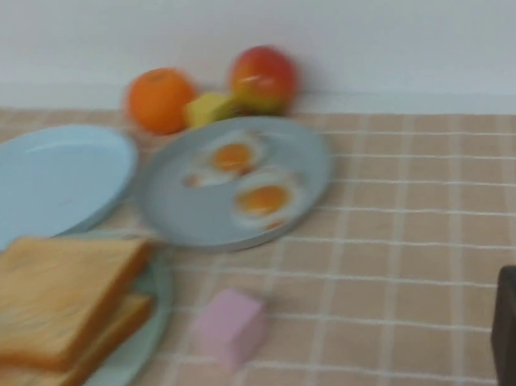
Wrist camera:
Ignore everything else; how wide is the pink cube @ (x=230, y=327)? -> 47 mm
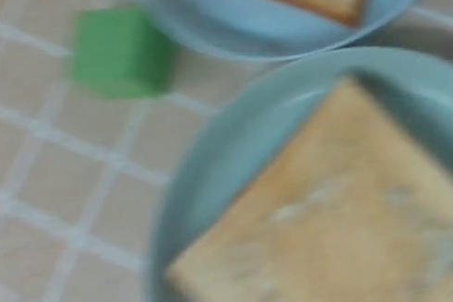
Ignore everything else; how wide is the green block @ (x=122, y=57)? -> 49 mm
